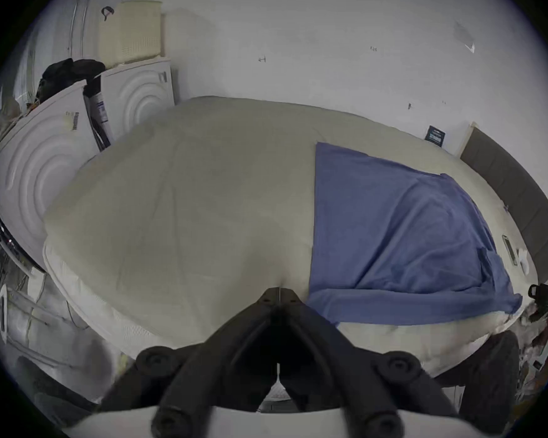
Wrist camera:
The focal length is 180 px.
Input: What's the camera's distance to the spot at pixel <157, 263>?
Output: 8.7 in
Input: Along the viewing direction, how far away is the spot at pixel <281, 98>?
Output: 37.4 in
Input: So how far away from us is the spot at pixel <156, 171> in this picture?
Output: 14.1 in
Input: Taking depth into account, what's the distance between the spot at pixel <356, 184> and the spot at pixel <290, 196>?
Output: 6.2 in
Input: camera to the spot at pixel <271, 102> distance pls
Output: 34.6 in
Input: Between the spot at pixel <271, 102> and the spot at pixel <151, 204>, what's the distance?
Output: 35.4 in
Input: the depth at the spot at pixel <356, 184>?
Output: 13.8 in
